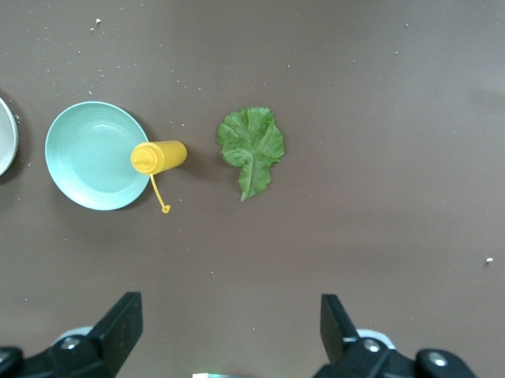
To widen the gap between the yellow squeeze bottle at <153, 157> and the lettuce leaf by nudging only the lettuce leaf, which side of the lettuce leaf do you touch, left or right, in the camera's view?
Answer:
left
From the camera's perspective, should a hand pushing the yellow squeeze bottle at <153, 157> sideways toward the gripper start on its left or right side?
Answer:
left
